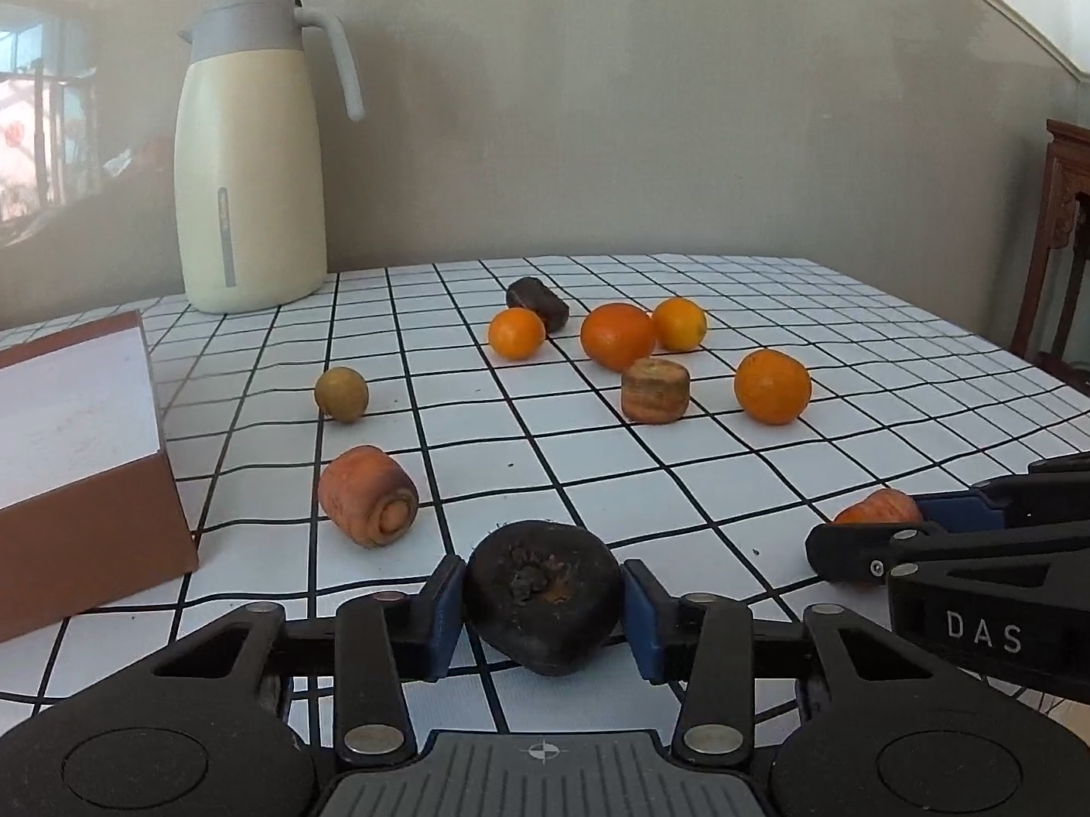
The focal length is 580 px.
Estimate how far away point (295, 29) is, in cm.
35.3
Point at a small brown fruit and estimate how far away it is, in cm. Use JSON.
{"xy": [340, 394], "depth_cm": 25.5}
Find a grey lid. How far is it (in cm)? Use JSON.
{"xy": [246, 28], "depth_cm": 32.1}
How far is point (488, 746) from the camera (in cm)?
6.0
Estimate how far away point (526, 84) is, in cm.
52.1
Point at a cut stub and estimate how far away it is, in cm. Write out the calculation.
Pixel: (653, 389)
Edge pixels: (620, 390), (689, 390)
Span in pixels = 689 − 620 = 69 px
True span ≈ 3.3 cm
Depth = focal length × true span / span in pixels = 580 × 3.3 / 69 = 27.7 cm
